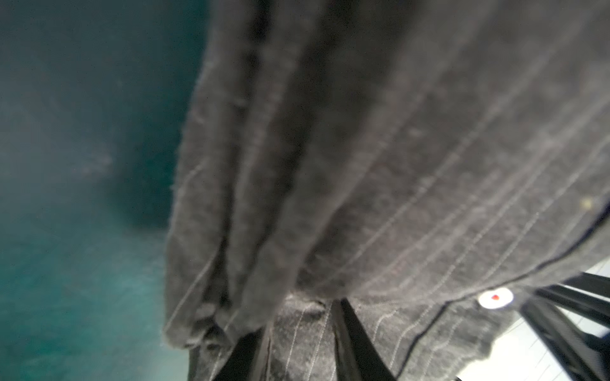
Could you estimate how far the point at (146, 249) is from the camera, in inches? Tell me briefly. Estimated at 2.8 inches.
Order the point at (73, 101) and the point at (542, 348) by distance to the camera: which is closest? Answer in a sentence. It looks like the point at (73, 101) is nearer.
Depth reading at the point at (72, 286), in inches? Answer in a sentence. That's 2.7 inches.
At what distance from the camera does the point at (369, 313) appear, in inches? Answer in a sentence. Its depth is about 4.6 inches.
Find the depth of the point at (307, 305). In inches, please. Tell me briefly. Looks like 4.1 inches.
For this image, determine the depth of the point at (208, 340). In inches, please. Answer in a sentence. I'd estimate 3.4 inches.
What distance is there between the point at (307, 305) and the point at (72, 286), in inches? Tell me briefly. Straight line: 3.5 inches.
